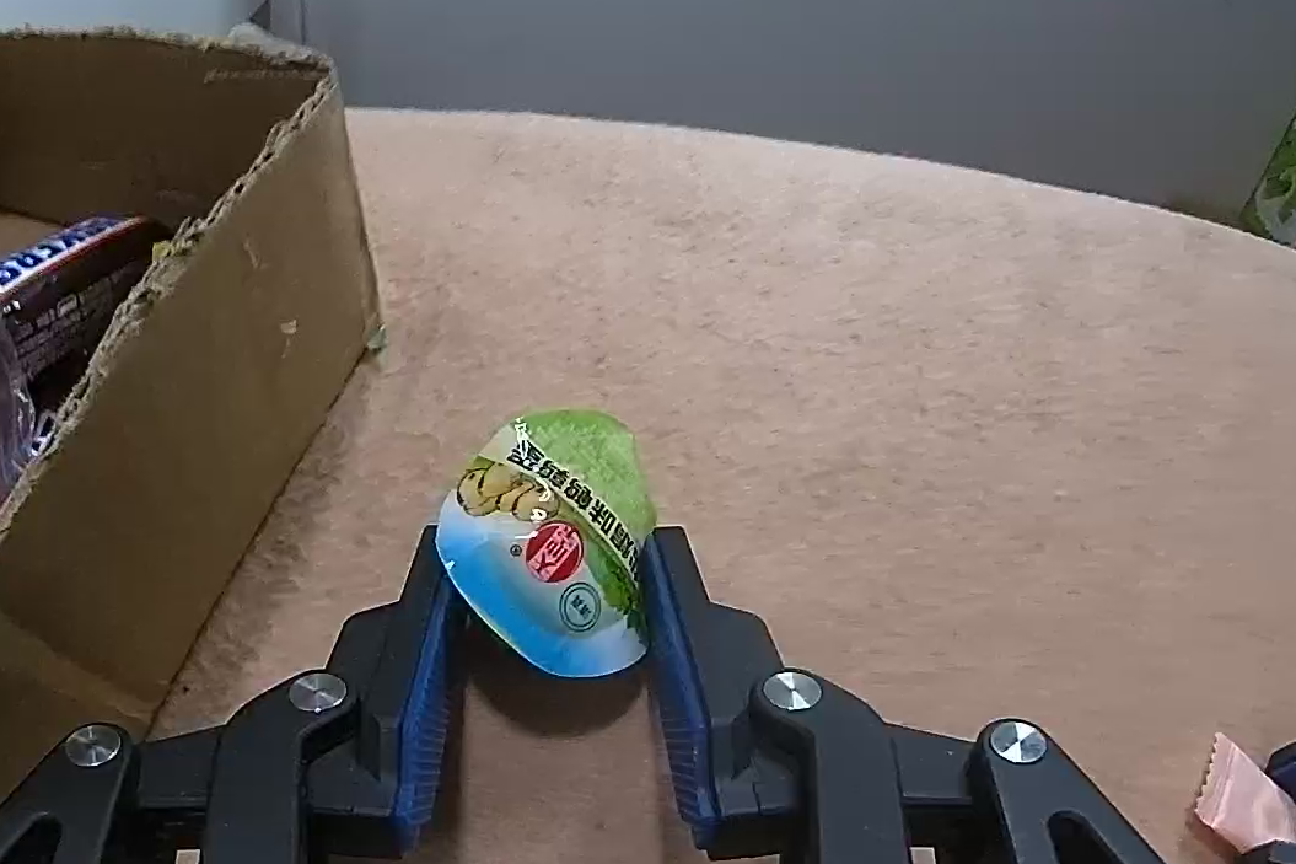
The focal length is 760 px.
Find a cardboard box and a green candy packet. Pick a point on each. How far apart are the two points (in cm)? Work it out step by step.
Cardboard box: pixel (80, 600), depth ≈ 7.9 cm
Green candy packet: pixel (544, 522), depth ≈ 10.8 cm
Difference across the image ≈ 5.9 cm
Depth difference = 10.8 - 7.9 = 2.9 cm
Distance = √(difference across the image² + depth difference²) = √(5.9² + 2.9²) = 6.6 cm
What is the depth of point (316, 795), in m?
0.067
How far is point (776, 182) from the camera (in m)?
0.200
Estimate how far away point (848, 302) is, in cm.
17.2
